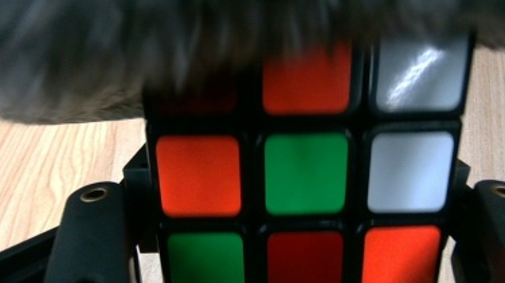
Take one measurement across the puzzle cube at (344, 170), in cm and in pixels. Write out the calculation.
Actual span ≈ 6.7 cm
Endpoints: (153, 181), (452, 165)
Span in pixels = √((452 − 153)² + (181 − 165)²) = 299 px
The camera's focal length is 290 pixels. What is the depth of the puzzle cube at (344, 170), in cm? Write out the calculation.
Depth = focal length × actual span ÷ span in pixels = 290 × 6.7 ÷ 299 = 6.5 cm
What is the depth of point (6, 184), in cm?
17.0
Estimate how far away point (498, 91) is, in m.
0.15
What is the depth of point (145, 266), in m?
0.14
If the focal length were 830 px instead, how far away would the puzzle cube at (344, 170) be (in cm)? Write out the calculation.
Depth = focal length × actual span ÷ span in pixels = 830 × 6.7 ÷ 299 = 18.6 cm
